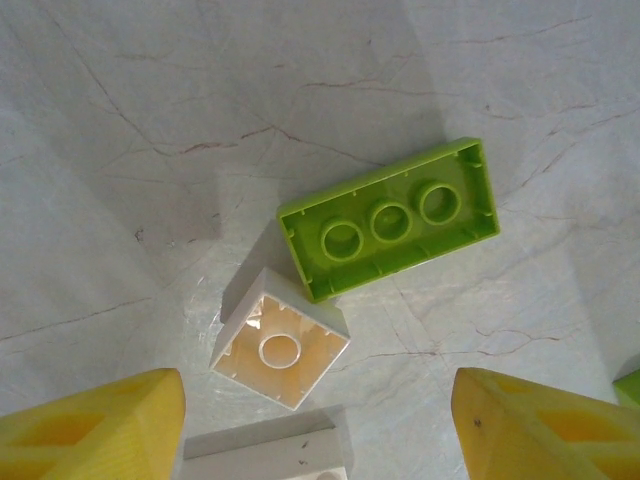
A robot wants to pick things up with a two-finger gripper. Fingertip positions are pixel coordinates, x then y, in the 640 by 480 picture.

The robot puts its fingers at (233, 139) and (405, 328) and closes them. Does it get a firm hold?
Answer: Yes

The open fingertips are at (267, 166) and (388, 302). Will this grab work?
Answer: Yes

